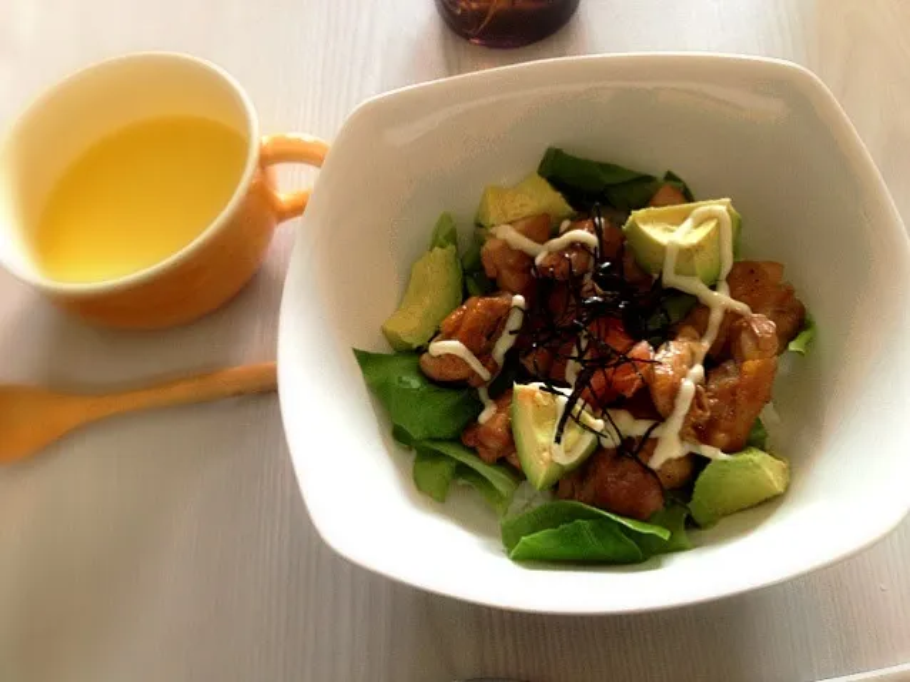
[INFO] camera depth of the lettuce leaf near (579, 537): 445 mm
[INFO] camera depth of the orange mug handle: 521 mm
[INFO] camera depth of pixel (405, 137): 504 mm
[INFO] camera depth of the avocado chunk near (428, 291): 510 mm
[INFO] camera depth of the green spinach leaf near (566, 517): 458 mm
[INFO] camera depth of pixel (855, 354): 465 mm
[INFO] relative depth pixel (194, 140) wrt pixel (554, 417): 85 mm
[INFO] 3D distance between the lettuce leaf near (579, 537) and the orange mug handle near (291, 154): 189 mm
